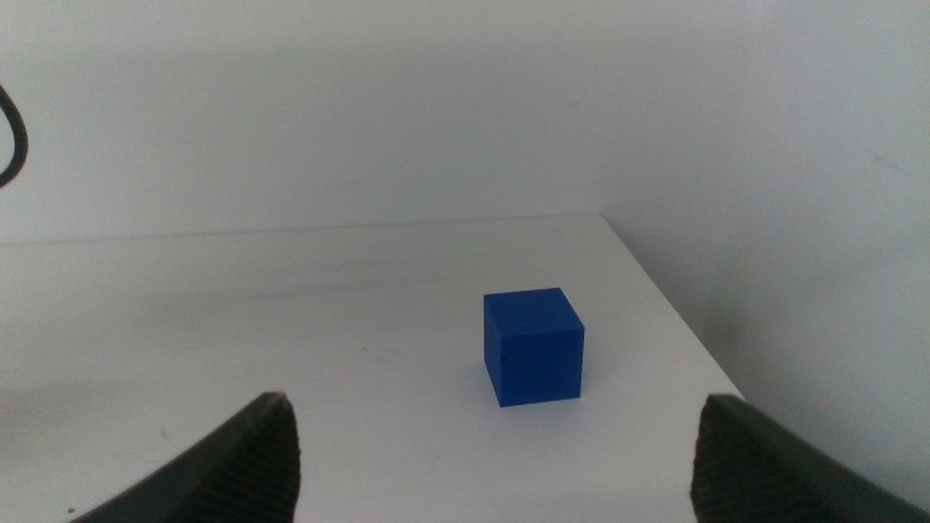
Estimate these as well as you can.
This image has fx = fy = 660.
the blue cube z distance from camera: 38 cm
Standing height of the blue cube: 5 cm
